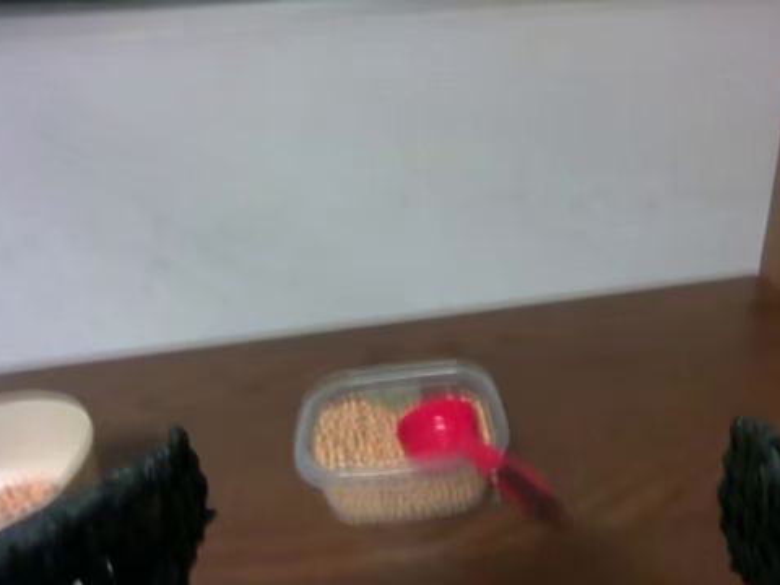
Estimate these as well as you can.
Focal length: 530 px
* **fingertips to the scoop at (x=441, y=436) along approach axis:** 24.7 cm
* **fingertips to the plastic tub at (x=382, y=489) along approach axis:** 20.7 cm
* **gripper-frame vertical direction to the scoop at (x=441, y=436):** Down
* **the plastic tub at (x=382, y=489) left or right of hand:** Left
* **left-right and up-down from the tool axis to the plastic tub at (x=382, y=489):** Left by 5.0 cm, then down by 21.2 cm
